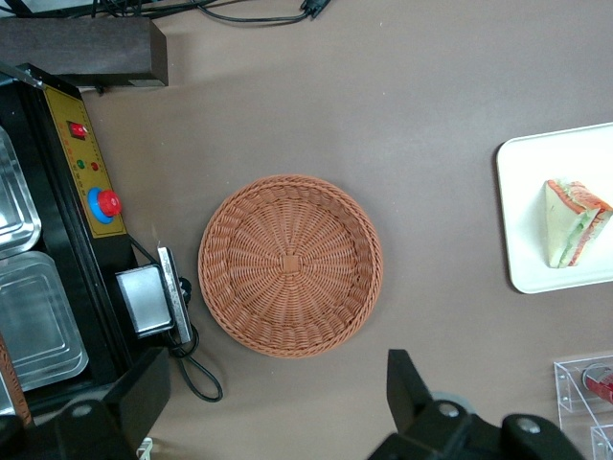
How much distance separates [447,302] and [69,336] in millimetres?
606

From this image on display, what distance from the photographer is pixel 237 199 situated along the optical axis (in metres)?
0.581

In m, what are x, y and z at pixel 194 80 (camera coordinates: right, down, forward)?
(-0.192, -0.260, 0.621)

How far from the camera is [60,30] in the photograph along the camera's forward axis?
547 millimetres

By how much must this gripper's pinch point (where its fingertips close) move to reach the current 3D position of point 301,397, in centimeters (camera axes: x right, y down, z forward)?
(-0.2, 23.7, 49.9)

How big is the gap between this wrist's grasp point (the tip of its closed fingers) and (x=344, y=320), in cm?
46.0

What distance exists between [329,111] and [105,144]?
38.4 centimetres

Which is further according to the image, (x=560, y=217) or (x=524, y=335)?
(x=524, y=335)

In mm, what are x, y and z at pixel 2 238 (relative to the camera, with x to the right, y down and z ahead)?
(-434, 4, 523)

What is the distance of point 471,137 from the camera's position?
62.2 centimetres

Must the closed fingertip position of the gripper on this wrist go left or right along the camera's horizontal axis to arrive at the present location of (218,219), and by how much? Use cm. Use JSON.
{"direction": "left", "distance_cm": 13.0}

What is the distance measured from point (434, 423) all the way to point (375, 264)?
48.9 centimetres

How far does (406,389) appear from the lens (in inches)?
4.60

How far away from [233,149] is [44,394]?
0.472 m

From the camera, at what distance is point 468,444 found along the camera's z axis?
9.7 centimetres

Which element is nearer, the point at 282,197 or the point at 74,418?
the point at 74,418

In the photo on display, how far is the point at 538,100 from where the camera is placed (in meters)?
0.615

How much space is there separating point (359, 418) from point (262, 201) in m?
0.421

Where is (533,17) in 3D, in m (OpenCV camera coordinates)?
(0.366, -0.356, 0.605)

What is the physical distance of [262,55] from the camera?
0.616 meters

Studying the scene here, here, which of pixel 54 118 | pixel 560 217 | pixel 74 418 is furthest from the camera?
pixel 560 217

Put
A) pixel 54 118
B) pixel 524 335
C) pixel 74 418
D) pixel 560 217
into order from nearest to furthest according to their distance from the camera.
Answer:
1. pixel 74 418
2. pixel 54 118
3. pixel 560 217
4. pixel 524 335

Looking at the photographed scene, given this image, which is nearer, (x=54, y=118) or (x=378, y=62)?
(x=54, y=118)

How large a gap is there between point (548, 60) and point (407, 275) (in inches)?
16.68

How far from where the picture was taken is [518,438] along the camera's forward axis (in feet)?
0.298

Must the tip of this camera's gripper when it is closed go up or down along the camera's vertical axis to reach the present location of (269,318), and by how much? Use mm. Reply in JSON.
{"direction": "down", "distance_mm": 90}

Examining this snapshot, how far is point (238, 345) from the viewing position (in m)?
0.656
